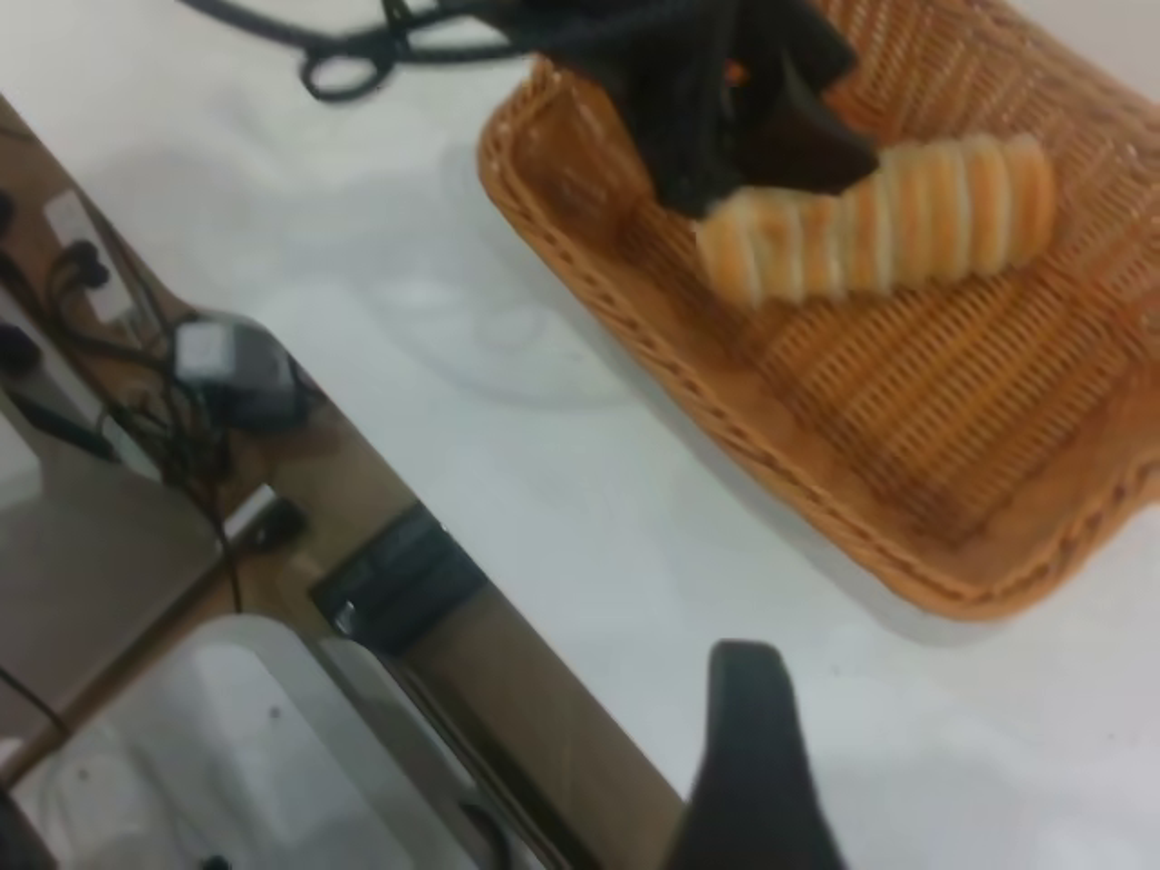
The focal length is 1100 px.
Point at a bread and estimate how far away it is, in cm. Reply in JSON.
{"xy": [948, 212], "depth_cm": 43.6}
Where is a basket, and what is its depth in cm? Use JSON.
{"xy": [965, 434], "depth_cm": 46.9}
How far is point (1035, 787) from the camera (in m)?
0.443
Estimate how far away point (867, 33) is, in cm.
48.4
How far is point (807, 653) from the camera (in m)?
0.471
